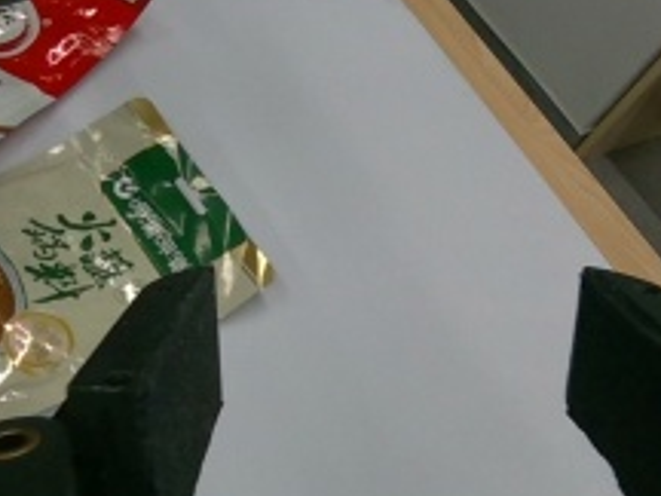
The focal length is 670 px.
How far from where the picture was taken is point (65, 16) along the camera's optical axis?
16.16 inches

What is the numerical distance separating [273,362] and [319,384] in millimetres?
26

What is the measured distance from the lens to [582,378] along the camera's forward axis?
0.097 m

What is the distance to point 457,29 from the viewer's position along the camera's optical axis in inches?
24.47

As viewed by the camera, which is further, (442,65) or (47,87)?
(442,65)

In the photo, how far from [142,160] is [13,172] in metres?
0.064

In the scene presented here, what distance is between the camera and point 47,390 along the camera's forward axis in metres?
0.284

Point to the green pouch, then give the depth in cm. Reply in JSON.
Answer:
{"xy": [13, 286], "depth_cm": 29.6}

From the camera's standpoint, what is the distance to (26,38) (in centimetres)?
39.3

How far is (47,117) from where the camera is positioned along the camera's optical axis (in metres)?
0.373

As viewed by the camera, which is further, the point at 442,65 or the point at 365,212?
the point at 442,65

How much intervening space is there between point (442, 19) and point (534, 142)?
0.149 metres

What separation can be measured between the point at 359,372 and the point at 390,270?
0.243 ft

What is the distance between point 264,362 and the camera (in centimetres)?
33.4

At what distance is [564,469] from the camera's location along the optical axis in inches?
14.24

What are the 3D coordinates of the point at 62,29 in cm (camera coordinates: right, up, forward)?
(-16.1, 13.2, 40.5)

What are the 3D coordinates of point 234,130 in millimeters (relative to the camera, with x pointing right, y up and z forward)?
(-60, 73, 419)
